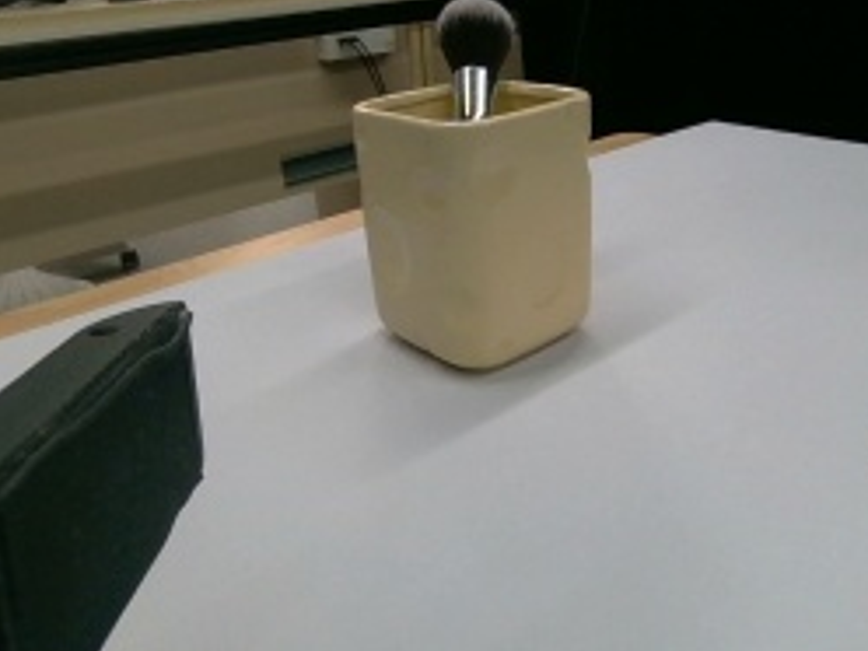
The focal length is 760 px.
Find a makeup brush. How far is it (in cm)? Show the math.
Pixel: (477, 26)
Endpoints: (446, 56), (505, 56)
Apparent size = 505 - 446 = 59 px
Physical size ≈ 2.7 cm
Distance = focal length × physical size / apparent size = 760 × 2.7 / 59 = 34.8 cm
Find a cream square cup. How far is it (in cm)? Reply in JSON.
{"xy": [477, 187], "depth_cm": 28.9}
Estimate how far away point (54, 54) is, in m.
1.014
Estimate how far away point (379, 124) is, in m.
0.306
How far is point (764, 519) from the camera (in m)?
0.238
